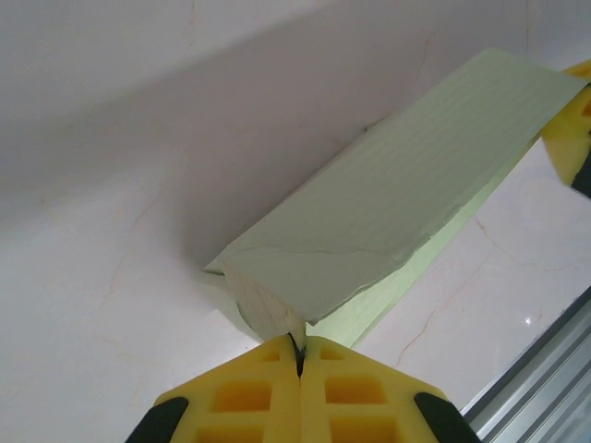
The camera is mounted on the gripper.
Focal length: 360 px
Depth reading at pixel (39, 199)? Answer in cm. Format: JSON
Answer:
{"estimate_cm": 18.2}
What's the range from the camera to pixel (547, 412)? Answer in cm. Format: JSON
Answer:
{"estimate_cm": 32.0}
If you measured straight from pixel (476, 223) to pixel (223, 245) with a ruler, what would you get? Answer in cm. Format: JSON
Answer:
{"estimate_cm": 19.7}
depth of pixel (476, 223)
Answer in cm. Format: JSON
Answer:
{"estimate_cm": 28.4}
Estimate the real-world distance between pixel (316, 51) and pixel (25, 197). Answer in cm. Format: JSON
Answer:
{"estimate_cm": 18.5}
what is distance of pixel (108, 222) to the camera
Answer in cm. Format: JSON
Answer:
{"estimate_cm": 19.3}
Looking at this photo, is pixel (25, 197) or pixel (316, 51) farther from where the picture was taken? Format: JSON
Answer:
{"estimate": "pixel (316, 51)"}
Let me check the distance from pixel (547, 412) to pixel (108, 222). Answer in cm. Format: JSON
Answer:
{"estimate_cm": 38.7}
